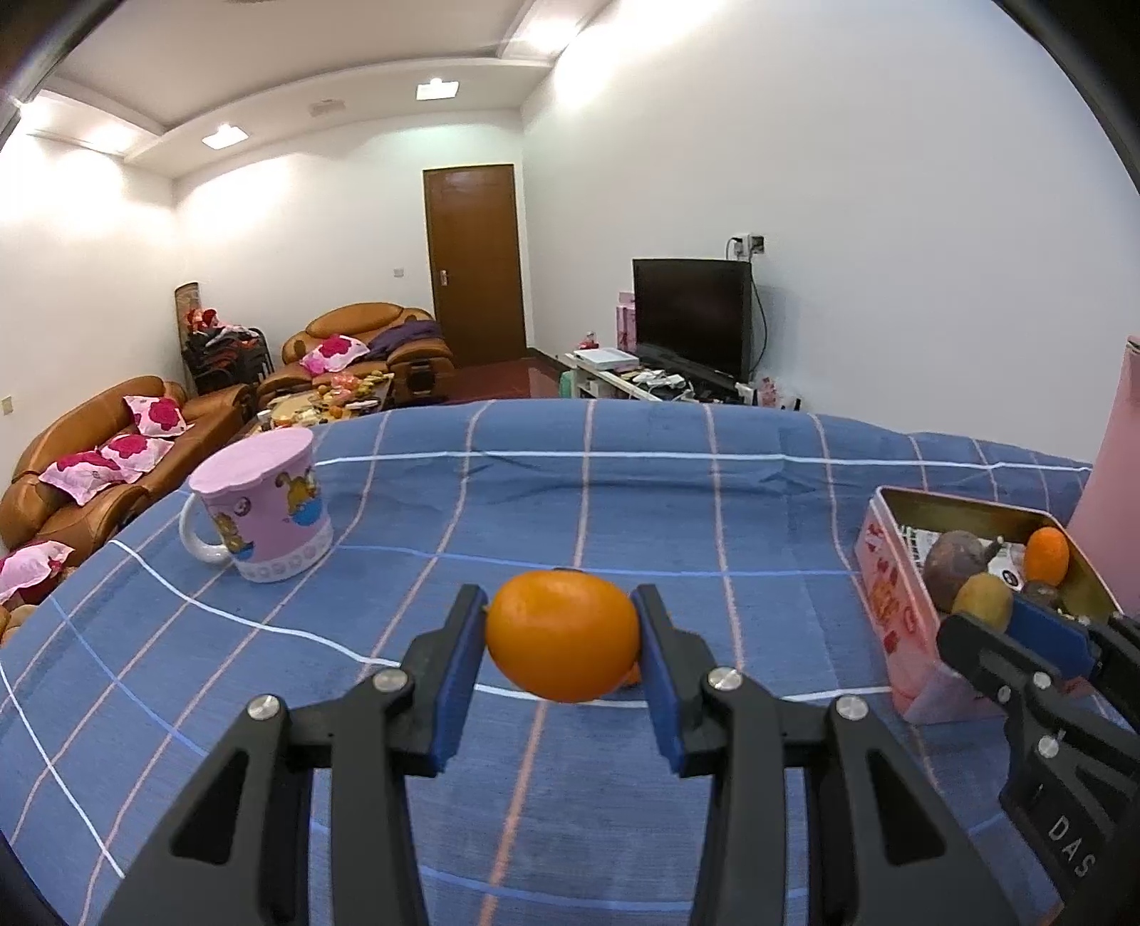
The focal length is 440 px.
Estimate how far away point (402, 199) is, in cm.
330.8
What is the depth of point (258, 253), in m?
2.974
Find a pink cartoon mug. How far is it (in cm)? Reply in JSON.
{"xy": [258, 490], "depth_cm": 22.8}
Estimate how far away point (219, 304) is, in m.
2.995
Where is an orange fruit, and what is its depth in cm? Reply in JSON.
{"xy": [563, 635], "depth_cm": 9.5}
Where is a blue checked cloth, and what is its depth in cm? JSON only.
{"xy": [556, 818], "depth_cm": 12.8}
